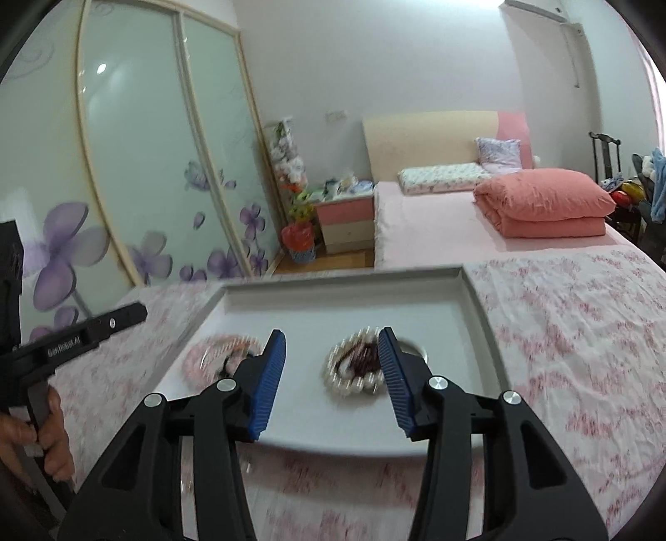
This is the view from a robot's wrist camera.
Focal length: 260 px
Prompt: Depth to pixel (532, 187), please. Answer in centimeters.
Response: Approximately 81.6 cm

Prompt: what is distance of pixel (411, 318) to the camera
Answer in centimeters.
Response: Approximately 26.4 cm

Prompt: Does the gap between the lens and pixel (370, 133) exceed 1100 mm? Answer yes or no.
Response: Yes

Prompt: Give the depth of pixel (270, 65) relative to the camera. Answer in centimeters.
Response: Approximately 165.9 cm

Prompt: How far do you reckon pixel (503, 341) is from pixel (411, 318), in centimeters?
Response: Approximately 10.2 cm

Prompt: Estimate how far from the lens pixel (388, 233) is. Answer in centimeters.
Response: Approximately 119.9 cm

